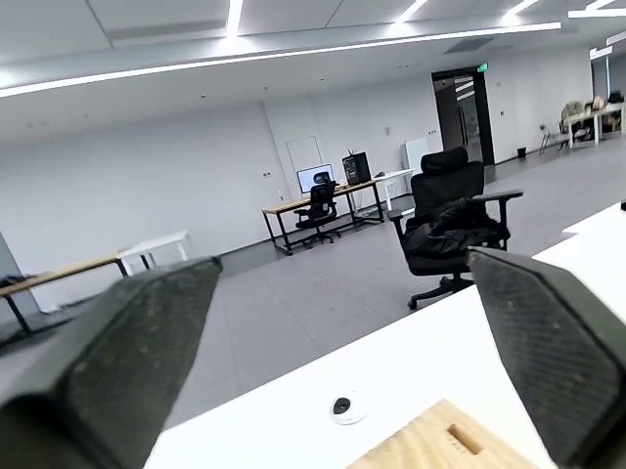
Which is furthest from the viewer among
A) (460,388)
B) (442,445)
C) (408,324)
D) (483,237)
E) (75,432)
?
(483,237)

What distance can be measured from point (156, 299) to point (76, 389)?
0.021 meters

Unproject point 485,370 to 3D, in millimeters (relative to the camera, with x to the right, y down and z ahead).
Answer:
(210, 161, 395)

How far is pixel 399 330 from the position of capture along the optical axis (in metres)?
0.514

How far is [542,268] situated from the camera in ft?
0.225

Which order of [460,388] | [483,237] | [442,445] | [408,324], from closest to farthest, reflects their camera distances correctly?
1. [442,445]
2. [460,388]
3. [408,324]
4. [483,237]

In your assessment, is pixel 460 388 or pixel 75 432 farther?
pixel 460 388

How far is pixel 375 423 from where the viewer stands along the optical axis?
13.90 inches

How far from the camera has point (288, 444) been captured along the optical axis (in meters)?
0.353

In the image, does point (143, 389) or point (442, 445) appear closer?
point (143, 389)

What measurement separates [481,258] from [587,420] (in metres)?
0.045

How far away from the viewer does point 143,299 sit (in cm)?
6.0

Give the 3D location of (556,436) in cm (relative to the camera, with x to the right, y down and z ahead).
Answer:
(4.7, 3.9, 6.1)

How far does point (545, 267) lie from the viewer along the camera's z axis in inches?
2.71

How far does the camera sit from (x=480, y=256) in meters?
0.087

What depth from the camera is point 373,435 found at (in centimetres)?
33.7

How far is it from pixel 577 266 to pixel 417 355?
36.1 cm

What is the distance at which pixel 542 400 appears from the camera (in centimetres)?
6.3

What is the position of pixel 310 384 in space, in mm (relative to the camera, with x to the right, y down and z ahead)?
(-24, 197, 432)

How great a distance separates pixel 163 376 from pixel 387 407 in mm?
367

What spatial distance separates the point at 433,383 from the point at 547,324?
381mm

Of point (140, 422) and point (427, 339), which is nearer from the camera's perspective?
point (140, 422)
